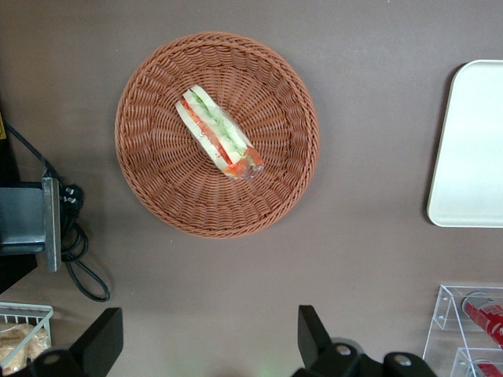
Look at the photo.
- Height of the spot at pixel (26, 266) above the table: 3.2 cm
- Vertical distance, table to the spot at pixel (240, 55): 4.3 cm
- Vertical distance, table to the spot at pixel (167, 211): 4.8 cm
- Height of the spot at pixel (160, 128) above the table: 1.6 cm
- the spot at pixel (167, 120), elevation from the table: 1.7 cm
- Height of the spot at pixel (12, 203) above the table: 6.8 cm
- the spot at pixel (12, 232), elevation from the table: 7.4 cm
